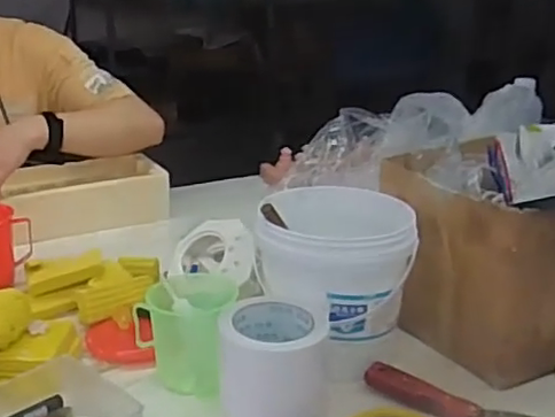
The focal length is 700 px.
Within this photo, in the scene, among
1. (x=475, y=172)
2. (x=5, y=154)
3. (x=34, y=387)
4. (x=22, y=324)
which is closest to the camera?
(x=34, y=387)

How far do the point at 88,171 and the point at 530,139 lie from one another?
75.0cm

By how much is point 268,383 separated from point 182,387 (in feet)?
0.359

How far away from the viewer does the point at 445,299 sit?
0.832m

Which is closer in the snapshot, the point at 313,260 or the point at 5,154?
the point at 313,260

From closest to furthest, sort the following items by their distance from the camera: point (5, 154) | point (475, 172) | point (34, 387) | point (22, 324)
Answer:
1. point (34, 387)
2. point (22, 324)
3. point (475, 172)
4. point (5, 154)

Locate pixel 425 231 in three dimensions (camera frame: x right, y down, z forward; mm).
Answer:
(172, 26, 849)

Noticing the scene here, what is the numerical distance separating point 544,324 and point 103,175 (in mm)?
806

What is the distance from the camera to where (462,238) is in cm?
79.5

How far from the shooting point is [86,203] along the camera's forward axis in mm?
1212

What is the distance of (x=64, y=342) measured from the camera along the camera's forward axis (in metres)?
0.773

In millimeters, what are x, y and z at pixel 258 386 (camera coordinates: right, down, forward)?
(-21, 174, 697)

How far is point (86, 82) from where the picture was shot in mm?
1232

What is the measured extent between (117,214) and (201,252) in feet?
1.162

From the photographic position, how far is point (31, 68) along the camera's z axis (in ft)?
4.062

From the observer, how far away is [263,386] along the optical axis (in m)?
0.697

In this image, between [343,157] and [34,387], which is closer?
[34,387]

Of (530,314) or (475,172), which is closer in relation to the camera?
(530,314)

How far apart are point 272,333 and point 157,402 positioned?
0.459ft

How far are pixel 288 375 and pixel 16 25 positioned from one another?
0.879 meters

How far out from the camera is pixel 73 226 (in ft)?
3.914

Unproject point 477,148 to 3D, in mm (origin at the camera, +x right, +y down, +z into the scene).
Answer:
(268, -82, 973)

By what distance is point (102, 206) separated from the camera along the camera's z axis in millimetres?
1213
